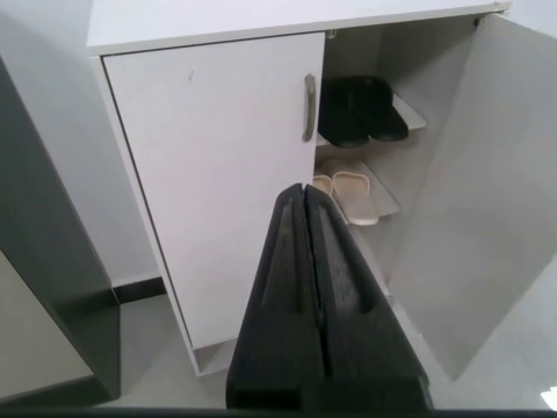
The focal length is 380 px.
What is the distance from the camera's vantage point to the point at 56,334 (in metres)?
0.59

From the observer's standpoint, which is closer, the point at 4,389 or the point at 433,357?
the point at 4,389

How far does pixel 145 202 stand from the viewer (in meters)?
0.48

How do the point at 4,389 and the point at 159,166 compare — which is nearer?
the point at 159,166

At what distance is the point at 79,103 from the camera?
0.62m

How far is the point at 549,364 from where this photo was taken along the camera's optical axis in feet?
2.83

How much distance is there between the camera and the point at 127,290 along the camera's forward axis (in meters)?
0.92

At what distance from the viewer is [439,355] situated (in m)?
0.81

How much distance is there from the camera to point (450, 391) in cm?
81.4

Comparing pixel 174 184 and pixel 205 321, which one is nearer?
pixel 174 184

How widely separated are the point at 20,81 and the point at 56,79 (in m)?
0.05

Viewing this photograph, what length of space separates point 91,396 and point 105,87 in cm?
64.3

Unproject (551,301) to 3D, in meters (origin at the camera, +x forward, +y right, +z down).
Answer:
(0.963, 0.694, 0.235)

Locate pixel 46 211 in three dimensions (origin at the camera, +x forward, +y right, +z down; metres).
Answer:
(0.611, -0.378, 0.005)

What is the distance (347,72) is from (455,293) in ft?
1.50

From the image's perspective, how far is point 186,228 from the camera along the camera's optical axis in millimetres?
525

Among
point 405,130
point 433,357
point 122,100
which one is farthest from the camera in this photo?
point 433,357

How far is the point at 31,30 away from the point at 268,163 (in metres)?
0.40

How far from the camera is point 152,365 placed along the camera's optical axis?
0.83 meters

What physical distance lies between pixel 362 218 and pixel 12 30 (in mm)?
619

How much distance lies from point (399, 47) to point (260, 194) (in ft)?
1.18

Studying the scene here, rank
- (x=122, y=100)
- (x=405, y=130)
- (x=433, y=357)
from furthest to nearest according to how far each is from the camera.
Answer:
(x=433, y=357), (x=405, y=130), (x=122, y=100)

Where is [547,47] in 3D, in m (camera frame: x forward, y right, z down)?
(0.439, 0.308, -0.186)
